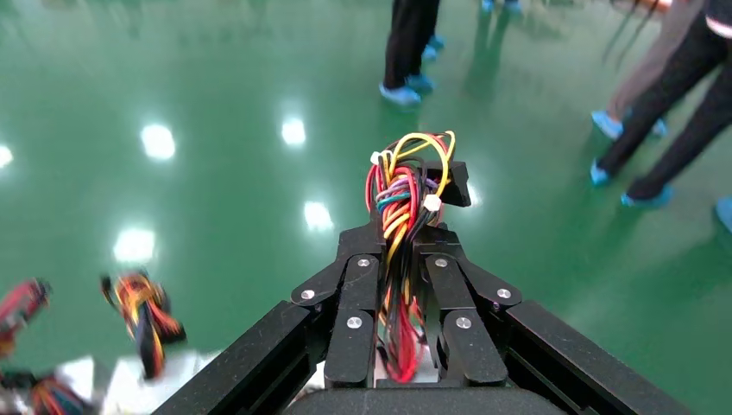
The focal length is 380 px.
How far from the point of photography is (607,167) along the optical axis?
1.497 metres

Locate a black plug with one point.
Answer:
[454,184]
